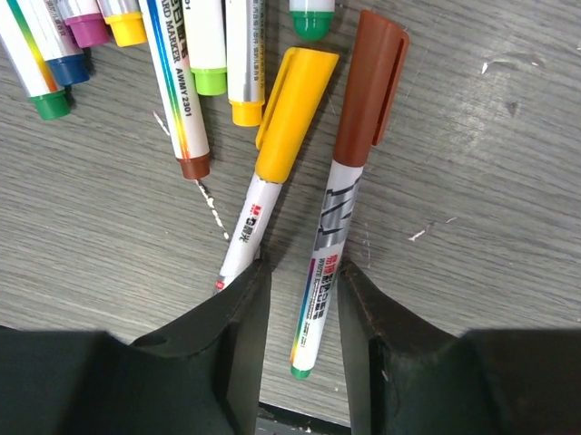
Of point x=281, y=185 and point x=452, y=313, which has the smaller depth? Reply in plain English. Measured from the camera, the closer of point x=281, y=185 and point x=452, y=313 is point x=281, y=185.
Given 80 millimetres, is point x=275, y=101 nearer the camera than that? No
depth from camera for point x=14, y=53
Reply in plain English. From the look of it, point x=14, y=53 is 117 millimetres from the camera.
How far is point x=573, y=234 from me, looking through this camera? Reply in plain English. The distance from the camera to point x=573, y=234 is 130 millimetres.
From where this photo was taken, how far away is point x=445, y=104? Reply in plain English. Looking through the camera, point x=445, y=104 is about 116 millimetres away.
